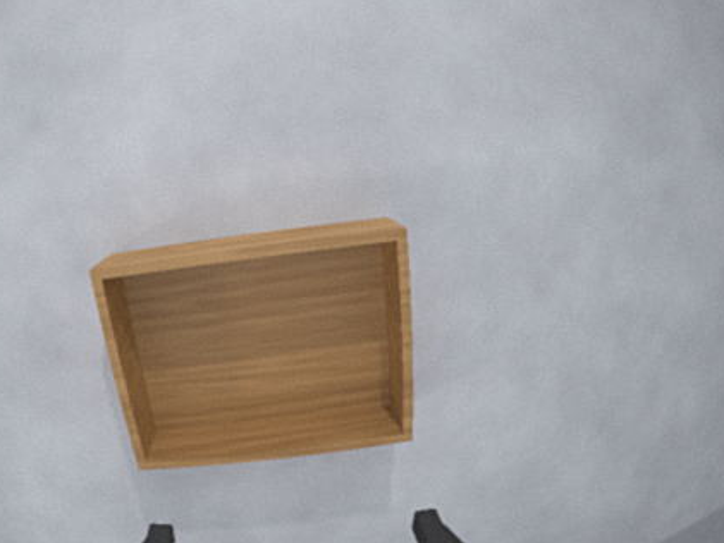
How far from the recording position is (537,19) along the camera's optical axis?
244 mm

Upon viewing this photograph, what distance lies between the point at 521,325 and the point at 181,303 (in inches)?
7.31

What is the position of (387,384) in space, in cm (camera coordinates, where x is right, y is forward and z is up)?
(1.5, 27.2, -6.0)

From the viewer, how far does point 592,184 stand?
0.272 metres

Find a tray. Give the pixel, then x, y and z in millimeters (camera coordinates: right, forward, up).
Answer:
(262, 344), at (-50, 253, -37)

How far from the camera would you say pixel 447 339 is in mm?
276

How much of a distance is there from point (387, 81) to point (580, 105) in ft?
0.365

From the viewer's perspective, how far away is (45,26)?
0.197 meters

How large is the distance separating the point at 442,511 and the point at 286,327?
0.166 meters

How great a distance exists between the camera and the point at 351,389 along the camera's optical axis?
0.269 metres

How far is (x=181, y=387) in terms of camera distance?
251 mm

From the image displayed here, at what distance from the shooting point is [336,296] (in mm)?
255

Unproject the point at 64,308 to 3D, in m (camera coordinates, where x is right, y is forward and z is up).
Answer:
(-0.152, 0.231, -0.018)

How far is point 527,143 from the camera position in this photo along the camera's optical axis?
10.18 inches
